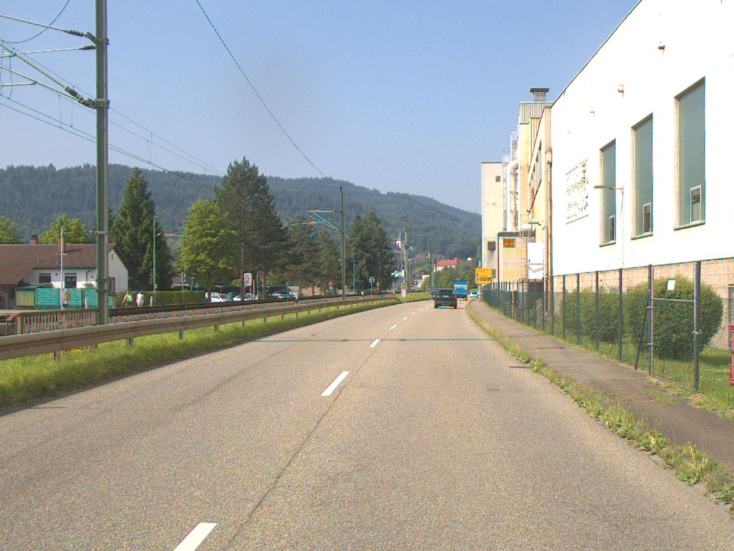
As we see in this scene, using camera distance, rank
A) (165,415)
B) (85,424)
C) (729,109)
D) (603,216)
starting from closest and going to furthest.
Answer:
(85,424) < (165,415) < (729,109) < (603,216)

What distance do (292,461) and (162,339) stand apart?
14583 millimetres

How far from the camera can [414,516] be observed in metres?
6.75

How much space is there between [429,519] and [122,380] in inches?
418

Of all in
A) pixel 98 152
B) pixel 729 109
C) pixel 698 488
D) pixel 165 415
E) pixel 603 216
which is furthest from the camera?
pixel 603 216

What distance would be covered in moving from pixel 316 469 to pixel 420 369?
1066 cm

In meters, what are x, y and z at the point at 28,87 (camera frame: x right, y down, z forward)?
(-9.35, -4.96, 27.91)

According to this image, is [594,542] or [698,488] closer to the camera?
[594,542]

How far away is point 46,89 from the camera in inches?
1096

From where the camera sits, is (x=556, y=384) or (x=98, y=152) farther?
(x=98, y=152)

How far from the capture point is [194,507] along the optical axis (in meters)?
6.93

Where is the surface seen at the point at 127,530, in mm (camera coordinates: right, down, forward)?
(-1519, 1545, 6318)

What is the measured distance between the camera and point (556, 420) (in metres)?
11.8

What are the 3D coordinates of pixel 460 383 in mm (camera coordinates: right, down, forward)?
(1559, 1724, 16248)

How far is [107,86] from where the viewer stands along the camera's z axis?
27.2m

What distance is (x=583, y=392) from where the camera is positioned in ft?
46.5

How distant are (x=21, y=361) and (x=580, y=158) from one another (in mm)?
34315

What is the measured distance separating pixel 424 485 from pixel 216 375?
9982mm

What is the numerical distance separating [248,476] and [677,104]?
25.6 m

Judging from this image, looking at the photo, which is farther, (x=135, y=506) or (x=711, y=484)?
(x=711, y=484)

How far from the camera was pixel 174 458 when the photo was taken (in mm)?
8942

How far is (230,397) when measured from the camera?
14190mm

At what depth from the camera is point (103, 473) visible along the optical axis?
8296 millimetres
